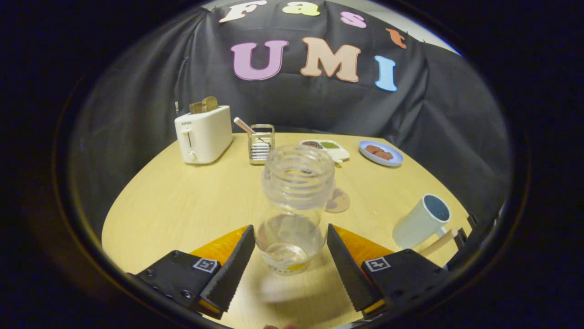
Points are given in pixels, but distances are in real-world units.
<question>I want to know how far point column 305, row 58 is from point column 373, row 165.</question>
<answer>roughly 67.3 cm</answer>
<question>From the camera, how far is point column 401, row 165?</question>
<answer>roughly 51.0 cm</answer>
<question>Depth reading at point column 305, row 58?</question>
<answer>roughly 54.6 cm</answer>
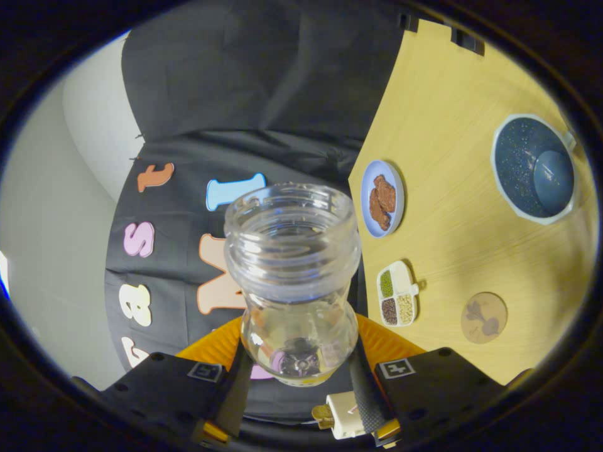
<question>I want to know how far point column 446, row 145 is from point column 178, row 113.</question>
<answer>roughly 118.5 cm</answer>
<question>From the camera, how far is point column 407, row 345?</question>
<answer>roughly 8.2 cm</answer>
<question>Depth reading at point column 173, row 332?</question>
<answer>roughly 62.9 cm</answer>
